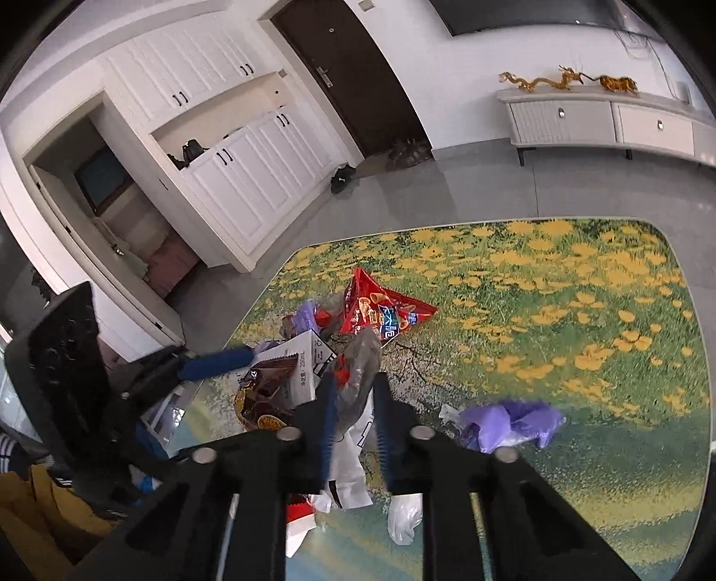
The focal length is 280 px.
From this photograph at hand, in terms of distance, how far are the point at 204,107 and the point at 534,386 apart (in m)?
2.484

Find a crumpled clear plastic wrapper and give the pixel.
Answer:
(360, 358)

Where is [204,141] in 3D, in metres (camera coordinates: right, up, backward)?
(-1.187, 1.346, -1.642)

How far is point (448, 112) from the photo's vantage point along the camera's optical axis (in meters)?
1.340

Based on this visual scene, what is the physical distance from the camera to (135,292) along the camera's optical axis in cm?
148.0

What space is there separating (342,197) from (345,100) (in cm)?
112.2

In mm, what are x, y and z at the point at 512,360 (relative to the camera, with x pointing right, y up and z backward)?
(120, -38, -182)

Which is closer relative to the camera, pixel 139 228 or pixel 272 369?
pixel 272 369

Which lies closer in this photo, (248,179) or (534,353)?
(534,353)

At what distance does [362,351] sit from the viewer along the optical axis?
0.130 m

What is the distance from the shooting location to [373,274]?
1.131 ft

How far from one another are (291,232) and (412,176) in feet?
3.259

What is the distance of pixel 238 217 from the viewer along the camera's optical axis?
5.893ft

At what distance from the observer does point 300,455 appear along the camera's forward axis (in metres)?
0.072

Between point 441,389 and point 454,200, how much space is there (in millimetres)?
1270

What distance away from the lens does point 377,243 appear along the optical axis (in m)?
0.392

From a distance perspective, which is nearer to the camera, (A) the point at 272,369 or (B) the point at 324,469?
(B) the point at 324,469

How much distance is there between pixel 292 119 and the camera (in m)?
2.009
